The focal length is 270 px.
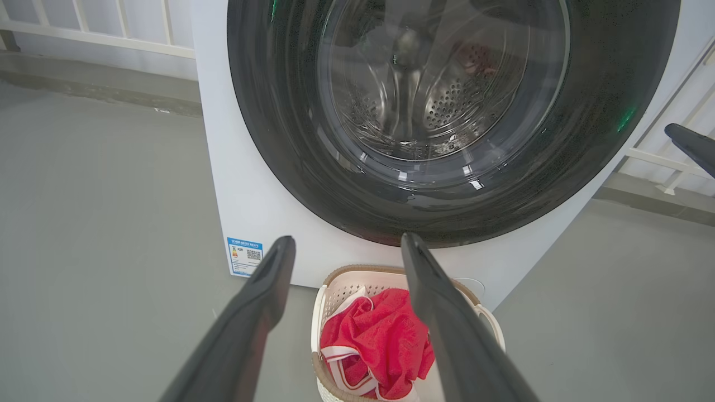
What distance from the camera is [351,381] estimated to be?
452mm

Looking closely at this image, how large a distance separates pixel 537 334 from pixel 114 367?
36.44 inches

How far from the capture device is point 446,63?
1.150ft

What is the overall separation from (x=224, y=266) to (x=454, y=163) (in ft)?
1.721

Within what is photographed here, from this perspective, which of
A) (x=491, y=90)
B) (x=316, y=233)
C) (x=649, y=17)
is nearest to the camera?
(x=649, y=17)

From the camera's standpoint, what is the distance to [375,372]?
0.416 metres

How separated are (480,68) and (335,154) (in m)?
0.224

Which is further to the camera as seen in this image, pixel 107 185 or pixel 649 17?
pixel 107 185

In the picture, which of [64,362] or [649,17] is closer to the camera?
[649,17]

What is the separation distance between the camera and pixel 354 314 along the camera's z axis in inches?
18.95

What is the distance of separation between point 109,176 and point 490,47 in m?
0.916

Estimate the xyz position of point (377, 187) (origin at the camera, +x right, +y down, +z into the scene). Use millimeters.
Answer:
(32, -42, 428)

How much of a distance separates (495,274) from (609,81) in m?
0.344

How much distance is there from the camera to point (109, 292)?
1.622 feet

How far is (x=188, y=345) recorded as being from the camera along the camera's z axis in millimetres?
468

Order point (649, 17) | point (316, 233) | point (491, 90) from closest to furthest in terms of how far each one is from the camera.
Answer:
point (649, 17)
point (491, 90)
point (316, 233)

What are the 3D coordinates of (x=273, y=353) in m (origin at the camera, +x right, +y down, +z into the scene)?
(-0.156, 0.261, 0.500)

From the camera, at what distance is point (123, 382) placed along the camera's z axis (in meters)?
0.405

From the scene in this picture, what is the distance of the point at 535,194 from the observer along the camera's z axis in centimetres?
39.5

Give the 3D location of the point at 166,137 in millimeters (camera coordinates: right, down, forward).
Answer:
(-644, -258, 891)

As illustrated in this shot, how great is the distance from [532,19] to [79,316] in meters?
0.814

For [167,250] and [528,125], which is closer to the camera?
[528,125]

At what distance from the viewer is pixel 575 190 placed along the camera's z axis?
36.7cm
